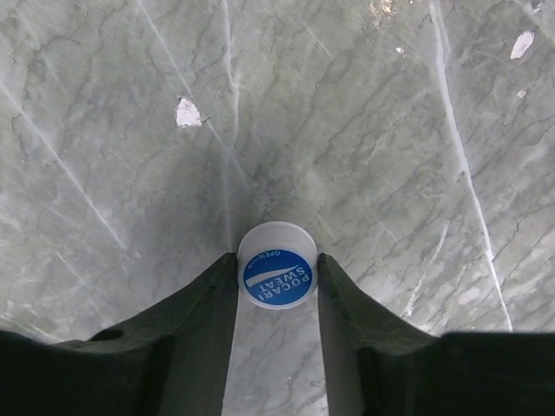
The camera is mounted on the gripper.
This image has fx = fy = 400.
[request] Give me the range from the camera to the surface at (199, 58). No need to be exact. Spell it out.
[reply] Twelve centimetres.
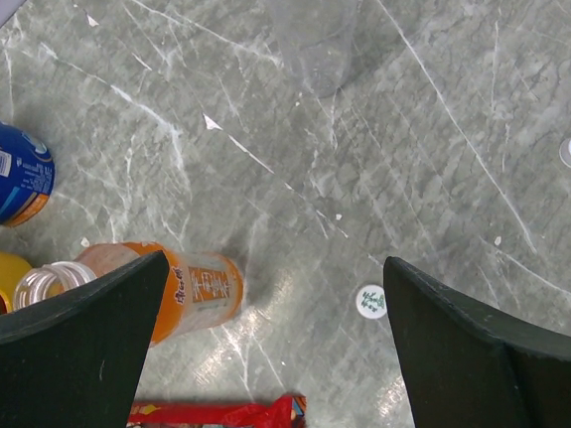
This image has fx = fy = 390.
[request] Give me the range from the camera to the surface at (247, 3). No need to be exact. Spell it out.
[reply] Forty-two centimetres.
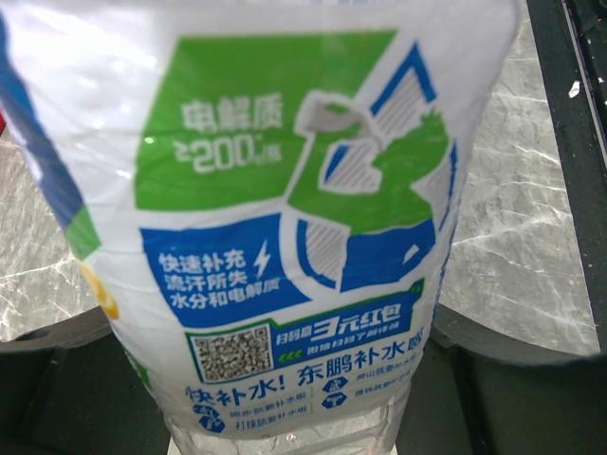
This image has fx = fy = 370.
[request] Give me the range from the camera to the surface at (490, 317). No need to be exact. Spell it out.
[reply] Twenty-four centimetres.
